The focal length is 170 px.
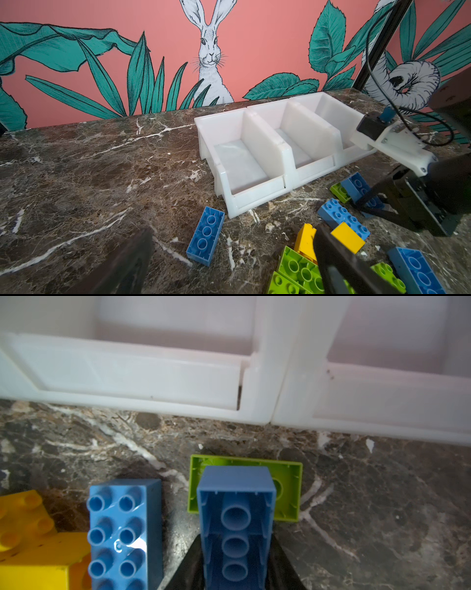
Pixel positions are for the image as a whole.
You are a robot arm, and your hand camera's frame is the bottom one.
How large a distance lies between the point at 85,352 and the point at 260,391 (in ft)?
0.22

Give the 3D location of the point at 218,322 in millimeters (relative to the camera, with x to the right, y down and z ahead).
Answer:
(-10, -74, 104)

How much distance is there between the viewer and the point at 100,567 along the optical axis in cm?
8.8

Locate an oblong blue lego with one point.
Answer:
(235, 499)

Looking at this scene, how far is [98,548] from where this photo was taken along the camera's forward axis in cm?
9.0

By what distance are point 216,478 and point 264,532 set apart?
3.2cm

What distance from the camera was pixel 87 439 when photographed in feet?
0.36

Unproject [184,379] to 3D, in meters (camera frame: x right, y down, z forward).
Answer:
(-0.020, -0.026, 0.067)

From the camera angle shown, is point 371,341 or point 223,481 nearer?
point 223,481

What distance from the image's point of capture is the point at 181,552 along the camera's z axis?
109mm

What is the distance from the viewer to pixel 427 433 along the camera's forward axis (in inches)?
2.97

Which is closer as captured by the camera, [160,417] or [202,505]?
[202,505]

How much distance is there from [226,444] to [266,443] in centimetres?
2.6

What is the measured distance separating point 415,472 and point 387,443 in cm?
2.5

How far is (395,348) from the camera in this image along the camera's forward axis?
103 millimetres

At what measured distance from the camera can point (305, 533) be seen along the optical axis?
0.11 metres

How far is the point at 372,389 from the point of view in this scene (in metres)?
0.06
